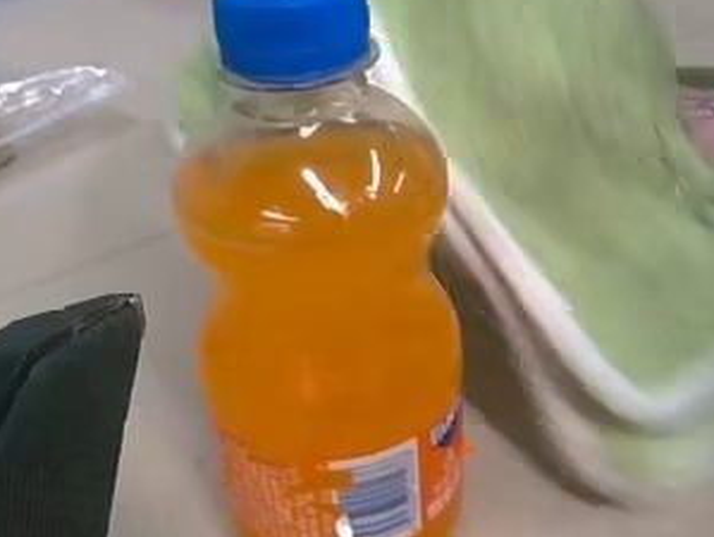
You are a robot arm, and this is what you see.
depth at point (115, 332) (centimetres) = 9.4
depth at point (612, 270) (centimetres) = 26.4
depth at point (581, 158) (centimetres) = 28.3
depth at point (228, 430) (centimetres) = 18.6
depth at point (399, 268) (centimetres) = 17.3
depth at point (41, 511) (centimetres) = 7.3
